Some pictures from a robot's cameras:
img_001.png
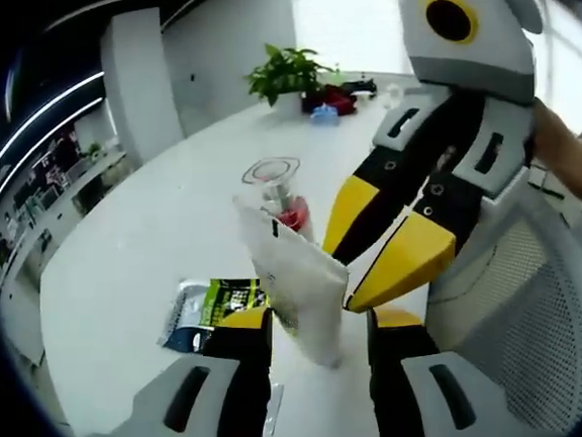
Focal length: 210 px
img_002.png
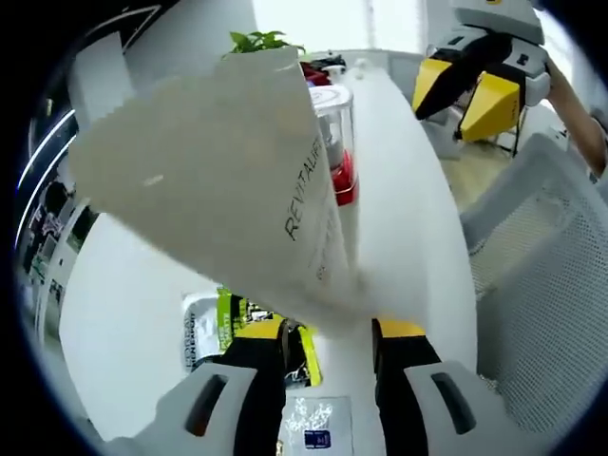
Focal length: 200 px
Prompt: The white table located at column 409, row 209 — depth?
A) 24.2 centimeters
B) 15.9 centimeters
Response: A) 24.2 centimeters

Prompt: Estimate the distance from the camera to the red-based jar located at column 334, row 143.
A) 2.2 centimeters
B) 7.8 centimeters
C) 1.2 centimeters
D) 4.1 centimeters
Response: B) 7.8 centimeters

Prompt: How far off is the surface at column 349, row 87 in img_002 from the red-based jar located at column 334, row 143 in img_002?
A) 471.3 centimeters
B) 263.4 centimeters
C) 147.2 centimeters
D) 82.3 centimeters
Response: D) 82.3 centimeters

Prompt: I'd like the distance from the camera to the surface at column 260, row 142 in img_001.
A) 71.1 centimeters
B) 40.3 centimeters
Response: A) 71.1 centimeters

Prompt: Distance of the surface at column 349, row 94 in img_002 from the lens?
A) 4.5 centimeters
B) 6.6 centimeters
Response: B) 6.6 centimeters

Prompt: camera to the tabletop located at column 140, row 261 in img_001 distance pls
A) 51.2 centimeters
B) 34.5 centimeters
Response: B) 34.5 centimeters

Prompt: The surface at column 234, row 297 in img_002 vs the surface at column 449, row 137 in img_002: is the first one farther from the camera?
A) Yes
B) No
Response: B) No

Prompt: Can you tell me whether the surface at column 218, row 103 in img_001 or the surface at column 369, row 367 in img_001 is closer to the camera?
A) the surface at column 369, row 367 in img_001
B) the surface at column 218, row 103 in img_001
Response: A) the surface at column 369, row 367 in img_001

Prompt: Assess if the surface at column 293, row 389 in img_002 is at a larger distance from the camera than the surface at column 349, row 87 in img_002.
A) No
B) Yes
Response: A) No

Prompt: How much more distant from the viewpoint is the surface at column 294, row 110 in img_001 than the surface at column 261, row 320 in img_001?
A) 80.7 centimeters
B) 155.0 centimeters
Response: A) 80.7 centimeters

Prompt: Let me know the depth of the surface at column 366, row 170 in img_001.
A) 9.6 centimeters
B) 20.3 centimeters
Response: A) 9.6 centimeters

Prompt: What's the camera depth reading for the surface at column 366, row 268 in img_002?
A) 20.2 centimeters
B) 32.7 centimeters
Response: A) 20.2 centimeters

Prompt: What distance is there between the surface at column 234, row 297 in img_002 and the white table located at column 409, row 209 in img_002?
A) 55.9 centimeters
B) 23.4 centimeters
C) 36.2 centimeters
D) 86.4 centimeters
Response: B) 23.4 centimeters

